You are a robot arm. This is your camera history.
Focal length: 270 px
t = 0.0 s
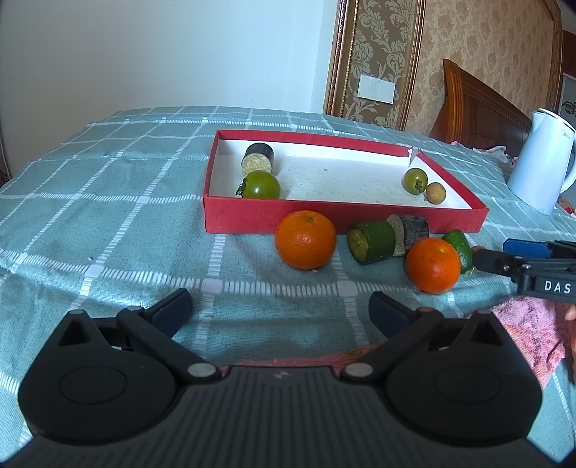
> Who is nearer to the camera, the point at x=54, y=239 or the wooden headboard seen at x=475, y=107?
The point at x=54, y=239.
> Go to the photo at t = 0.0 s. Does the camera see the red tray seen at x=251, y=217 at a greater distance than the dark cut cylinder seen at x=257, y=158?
Nope.
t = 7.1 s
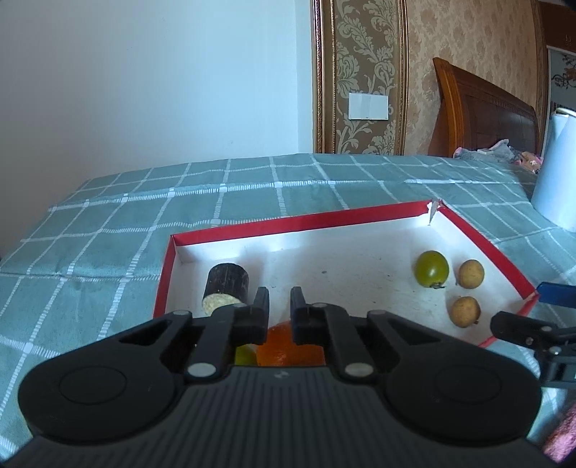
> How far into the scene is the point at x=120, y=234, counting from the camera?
31.8cm.
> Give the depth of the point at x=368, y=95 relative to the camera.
78.1cm.
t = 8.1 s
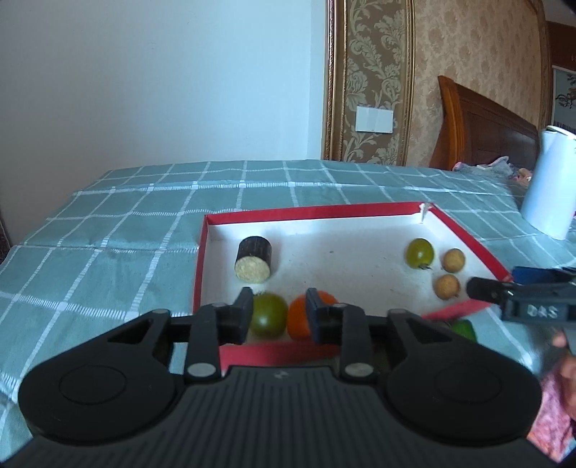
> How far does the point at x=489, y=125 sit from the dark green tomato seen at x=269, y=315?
159.7cm.
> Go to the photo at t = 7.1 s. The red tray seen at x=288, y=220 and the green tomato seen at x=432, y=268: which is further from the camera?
The red tray.
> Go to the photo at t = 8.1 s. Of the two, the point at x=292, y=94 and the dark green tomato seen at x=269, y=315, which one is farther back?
The point at x=292, y=94.
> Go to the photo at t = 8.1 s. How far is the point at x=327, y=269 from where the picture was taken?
27.5cm.
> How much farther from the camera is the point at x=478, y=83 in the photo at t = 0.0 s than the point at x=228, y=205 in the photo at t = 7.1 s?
61.6cm.
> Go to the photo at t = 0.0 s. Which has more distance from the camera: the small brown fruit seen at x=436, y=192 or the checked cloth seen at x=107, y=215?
The small brown fruit.
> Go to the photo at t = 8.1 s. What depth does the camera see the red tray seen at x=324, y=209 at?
33.5cm.
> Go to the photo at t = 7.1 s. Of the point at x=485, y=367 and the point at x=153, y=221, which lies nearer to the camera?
The point at x=485, y=367.
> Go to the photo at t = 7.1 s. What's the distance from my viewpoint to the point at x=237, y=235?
26.7cm.
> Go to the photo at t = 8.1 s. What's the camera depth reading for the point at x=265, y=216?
32.4cm.
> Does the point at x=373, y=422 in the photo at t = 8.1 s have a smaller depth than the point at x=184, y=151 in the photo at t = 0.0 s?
Yep.
